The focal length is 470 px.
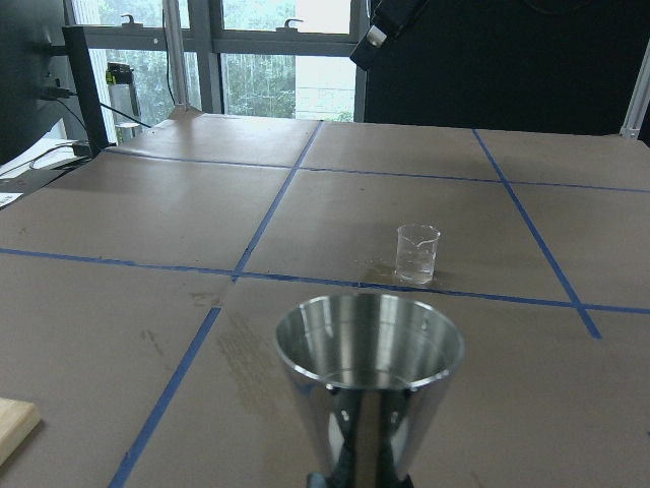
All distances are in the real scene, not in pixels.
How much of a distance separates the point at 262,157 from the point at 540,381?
70.7 centimetres

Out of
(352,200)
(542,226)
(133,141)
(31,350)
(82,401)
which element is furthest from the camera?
(133,141)

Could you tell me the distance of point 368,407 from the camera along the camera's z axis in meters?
0.188

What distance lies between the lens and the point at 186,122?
3.961 ft

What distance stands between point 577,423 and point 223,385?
0.296 m

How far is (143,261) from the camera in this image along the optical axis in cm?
59.3

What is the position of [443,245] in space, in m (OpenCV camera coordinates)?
(0.163, -0.002, 0.656)

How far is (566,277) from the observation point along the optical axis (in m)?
0.586

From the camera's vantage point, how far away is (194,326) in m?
0.482

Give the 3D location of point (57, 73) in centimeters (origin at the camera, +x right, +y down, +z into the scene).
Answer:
(-56.9, -36.7, 99.8)

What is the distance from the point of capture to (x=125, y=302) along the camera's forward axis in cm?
51.6

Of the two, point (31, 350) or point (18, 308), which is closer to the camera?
point (31, 350)

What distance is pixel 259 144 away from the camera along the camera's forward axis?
3.459ft

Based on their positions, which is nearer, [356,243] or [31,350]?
[31,350]

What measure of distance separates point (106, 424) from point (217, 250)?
28.7cm

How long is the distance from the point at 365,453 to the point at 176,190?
2.260 feet

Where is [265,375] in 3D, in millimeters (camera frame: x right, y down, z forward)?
(-54, 115, 423)

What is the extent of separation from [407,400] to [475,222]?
1.904 ft

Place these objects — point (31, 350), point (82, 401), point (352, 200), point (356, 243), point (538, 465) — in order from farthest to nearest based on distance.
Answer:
point (352, 200) > point (356, 243) > point (31, 350) > point (82, 401) > point (538, 465)

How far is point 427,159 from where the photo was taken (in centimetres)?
99.7

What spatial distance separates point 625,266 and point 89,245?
70.3 cm

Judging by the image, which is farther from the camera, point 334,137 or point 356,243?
point 334,137

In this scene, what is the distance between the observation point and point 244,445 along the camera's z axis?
1.174 ft
